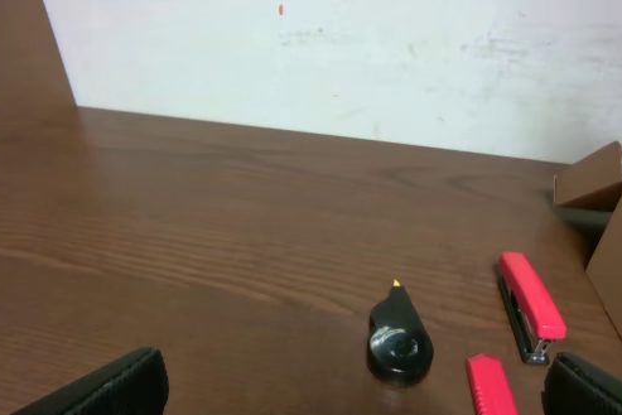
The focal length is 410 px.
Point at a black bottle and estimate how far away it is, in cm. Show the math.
Location: (399, 344)
Opposite edges: (376, 305), (414, 384)
Span in pixels = √((414 - 376)² + (384 - 305)²) = 88 px
True span ≈ 6.2 cm
Distance from the camera = focal length × true span / span in pixels = 410 × 6.2 / 88 = 28.9 cm
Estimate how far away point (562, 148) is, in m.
0.580
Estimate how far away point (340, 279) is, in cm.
36.1
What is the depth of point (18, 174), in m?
0.477
